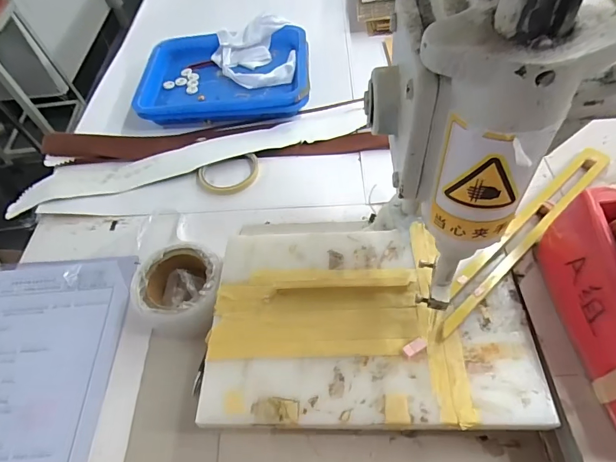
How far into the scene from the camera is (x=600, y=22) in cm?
18.1

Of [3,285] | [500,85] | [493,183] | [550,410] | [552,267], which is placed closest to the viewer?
[500,85]

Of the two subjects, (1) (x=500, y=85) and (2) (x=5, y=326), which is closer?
(1) (x=500, y=85)

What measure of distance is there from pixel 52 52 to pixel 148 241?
1.467 metres

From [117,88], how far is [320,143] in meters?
0.384

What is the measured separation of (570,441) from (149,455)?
36.8 centimetres

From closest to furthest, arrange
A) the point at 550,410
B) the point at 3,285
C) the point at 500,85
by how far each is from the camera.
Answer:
1. the point at 500,85
2. the point at 550,410
3. the point at 3,285

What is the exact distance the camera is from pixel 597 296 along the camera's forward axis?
0.329 m

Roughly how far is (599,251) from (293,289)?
26.7cm

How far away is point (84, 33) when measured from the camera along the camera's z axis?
5.953 feet

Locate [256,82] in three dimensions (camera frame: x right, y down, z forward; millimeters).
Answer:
(-85, -244, 680)

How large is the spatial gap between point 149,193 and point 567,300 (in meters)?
0.519

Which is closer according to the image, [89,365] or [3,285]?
[89,365]

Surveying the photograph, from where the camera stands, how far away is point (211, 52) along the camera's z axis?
0.750 m

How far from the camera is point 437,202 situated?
10.17 inches

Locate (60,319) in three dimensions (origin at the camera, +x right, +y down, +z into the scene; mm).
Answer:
(-292, 105, 489)

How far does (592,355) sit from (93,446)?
1.506 ft

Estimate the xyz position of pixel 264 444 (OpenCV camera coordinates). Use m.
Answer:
(-0.041, 0.202, 0.391)

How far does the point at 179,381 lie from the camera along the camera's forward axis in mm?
429

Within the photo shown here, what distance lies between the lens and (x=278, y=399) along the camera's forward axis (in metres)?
0.361

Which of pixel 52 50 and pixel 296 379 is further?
pixel 52 50

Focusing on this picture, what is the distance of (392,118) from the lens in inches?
9.86

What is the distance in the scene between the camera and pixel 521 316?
38.5 centimetres
